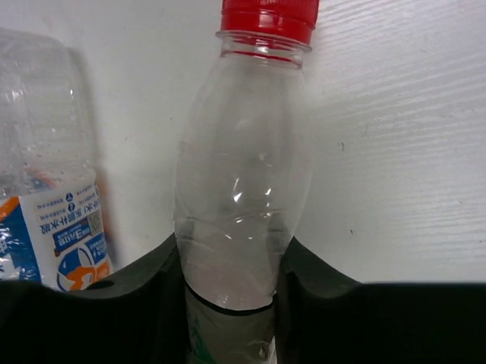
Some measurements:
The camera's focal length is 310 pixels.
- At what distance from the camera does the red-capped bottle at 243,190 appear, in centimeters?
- Around 12.3 centimeters.
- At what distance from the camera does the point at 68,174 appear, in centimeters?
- Around 15.0 centimeters.
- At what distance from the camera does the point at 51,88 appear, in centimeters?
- Around 14.6 centimeters.
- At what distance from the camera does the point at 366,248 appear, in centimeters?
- Around 15.2 centimeters.
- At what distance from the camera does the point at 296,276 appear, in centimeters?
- Around 7.7 centimeters.
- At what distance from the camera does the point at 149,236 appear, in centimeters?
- Around 18.4 centimeters.
